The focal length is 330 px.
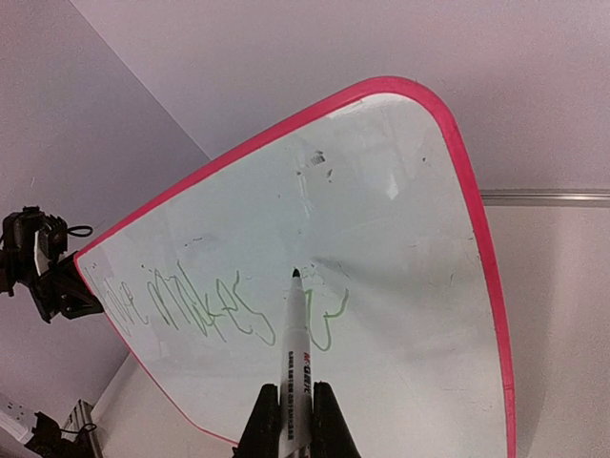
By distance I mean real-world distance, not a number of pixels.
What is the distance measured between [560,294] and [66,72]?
3.402ft

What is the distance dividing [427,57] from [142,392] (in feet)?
2.549

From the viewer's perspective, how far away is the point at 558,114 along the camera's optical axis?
28.9 cm

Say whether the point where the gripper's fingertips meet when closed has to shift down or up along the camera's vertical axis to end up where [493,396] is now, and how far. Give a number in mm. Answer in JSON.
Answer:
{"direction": "down", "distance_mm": 37}

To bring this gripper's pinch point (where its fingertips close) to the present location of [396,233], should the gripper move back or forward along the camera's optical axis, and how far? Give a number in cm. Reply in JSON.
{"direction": "forward", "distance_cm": 3.8}

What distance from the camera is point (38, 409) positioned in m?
0.575

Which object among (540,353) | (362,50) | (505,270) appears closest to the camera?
(540,353)

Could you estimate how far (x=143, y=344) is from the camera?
1.084 feet

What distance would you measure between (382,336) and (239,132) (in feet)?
2.115

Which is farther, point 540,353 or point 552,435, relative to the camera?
point 540,353

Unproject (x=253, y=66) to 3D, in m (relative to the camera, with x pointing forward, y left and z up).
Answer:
(0.524, 0.079, 0.286)

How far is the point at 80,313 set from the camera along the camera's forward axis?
1.200ft

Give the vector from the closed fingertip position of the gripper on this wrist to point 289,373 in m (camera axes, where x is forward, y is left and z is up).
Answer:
(0.000, 0.005, 0.007)

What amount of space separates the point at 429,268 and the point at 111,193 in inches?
31.54

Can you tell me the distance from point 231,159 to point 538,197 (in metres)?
0.421

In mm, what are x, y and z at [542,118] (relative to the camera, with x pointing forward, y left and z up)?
(307, -298, 135)

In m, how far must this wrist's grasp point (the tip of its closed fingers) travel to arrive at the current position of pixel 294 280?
0.057

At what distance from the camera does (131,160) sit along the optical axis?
76.0 centimetres

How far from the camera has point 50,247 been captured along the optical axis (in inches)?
12.93

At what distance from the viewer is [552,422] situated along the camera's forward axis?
0.195 meters

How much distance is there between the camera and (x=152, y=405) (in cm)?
53.4

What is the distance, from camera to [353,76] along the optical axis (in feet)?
1.426

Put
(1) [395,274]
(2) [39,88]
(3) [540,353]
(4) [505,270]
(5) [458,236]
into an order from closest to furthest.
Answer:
(5) [458,236] < (1) [395,274] < (3) [540,353] < (4) [505,270] < (2) [39,88]

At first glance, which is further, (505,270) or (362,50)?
(362,50)

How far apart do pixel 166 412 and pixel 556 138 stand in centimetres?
74.0

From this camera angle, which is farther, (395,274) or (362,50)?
(362,50)

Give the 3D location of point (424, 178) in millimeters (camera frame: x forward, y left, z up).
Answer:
(115, -47, 19)
